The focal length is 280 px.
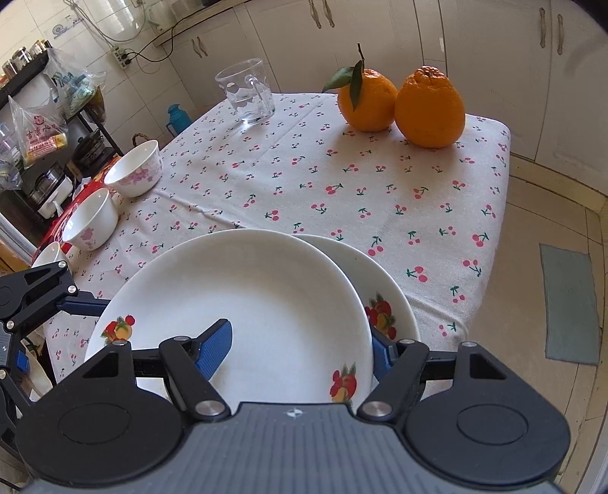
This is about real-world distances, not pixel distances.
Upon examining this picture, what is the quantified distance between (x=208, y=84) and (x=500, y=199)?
5.985ft

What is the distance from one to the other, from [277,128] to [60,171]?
1.334 metres

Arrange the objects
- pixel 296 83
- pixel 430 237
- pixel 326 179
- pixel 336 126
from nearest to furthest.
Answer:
pixel 430 237 < pixel 326 179 < pixel 336 126 < pixel 296 83

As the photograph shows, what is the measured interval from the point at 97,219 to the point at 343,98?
1.193 ft

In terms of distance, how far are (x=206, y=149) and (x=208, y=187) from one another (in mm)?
117

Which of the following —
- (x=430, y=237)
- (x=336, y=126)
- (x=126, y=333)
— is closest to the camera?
(x=126, y=333)

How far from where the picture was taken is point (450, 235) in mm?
208

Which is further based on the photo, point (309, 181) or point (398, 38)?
point (398, 38)

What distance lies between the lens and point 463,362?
0.071 metres

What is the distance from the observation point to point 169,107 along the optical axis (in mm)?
1478

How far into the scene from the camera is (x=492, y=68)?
589mm

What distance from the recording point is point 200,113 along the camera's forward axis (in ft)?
5.464

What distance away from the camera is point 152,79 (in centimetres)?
141.8

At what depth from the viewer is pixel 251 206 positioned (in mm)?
301

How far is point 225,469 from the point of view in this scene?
0.127 feet

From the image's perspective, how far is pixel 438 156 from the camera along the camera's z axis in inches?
10.44

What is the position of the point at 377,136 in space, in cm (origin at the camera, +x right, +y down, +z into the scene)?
(10.1, -15.1, 31.2)

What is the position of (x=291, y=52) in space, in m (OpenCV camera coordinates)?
(-0.013, -0.935, 1.021)

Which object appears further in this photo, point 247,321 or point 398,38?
point 398,38

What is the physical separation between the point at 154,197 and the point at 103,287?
159mm

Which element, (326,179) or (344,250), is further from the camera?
(326,179)

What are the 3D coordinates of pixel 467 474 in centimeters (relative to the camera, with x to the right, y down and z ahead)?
(3.1, 3.8, 3.2)

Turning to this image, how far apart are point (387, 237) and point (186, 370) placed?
0.644 feet
